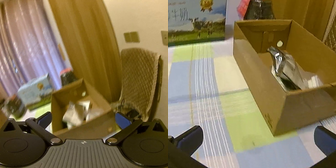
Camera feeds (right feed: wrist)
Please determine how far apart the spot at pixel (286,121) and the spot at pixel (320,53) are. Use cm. 24.7 centimetres
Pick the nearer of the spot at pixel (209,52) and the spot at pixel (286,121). The spot at pixel (286,121)
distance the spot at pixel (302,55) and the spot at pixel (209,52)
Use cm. 32.4 centimetres
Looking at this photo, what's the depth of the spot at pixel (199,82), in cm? 46.7 centimetres
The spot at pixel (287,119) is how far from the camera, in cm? 32.6 centimetres
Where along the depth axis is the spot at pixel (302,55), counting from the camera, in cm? 55.1 centimetres
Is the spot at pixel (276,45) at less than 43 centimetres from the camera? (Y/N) N
